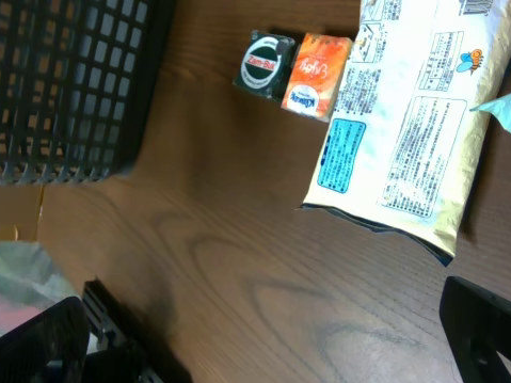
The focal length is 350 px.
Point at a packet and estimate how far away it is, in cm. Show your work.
Pixel: (433, 44)
Edge pixels: (339, 89), (484, 132)
Span in the image = sqrt((484 - 339)^2 + (132 - 89)^2) = 151 px
Physical span: about 11.2 cm
Depth = focal length * physical span / span in the image = 350 * 11.2 / 151 = 26.0 cm
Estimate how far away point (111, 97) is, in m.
0.492
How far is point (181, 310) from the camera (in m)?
0.462
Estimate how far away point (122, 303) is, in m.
0.565
